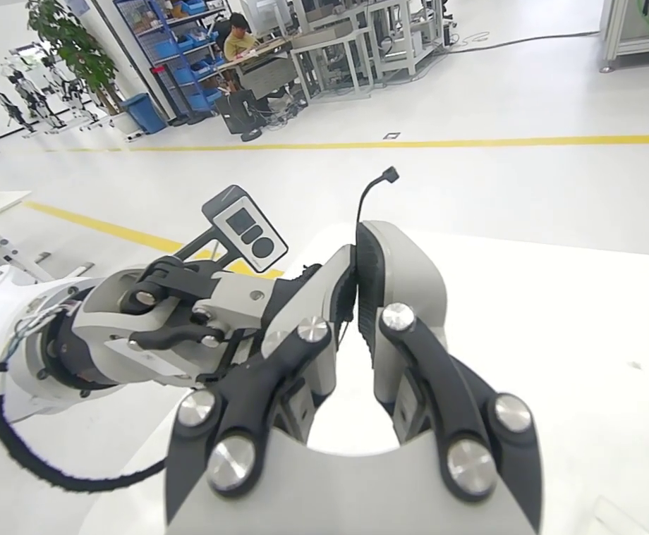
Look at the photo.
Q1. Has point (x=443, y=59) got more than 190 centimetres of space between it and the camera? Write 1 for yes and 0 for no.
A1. 1

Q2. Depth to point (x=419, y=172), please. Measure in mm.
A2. Somewhere near 1994 millimetres.

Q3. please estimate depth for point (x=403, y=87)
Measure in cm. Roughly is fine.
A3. Point (x=403, y=87) sits about 332 centimetres away.

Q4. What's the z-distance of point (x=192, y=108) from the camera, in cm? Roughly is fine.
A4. About 484 centimetres.

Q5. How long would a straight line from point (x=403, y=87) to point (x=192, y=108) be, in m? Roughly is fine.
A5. I'd say 3.31 metres.

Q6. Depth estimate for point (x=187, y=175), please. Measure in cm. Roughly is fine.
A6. Around 326 centimetres.

